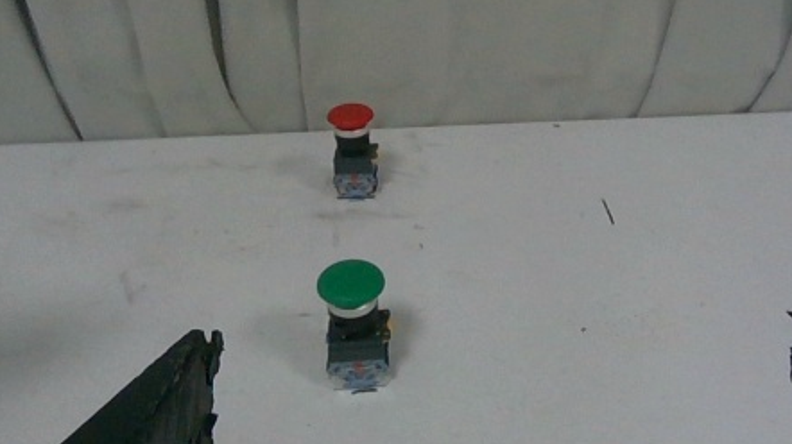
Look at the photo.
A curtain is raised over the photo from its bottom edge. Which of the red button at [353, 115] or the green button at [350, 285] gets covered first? The green button
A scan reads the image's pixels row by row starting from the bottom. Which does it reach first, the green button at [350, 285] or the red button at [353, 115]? The green button
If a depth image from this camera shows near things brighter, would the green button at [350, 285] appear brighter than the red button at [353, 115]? Yes
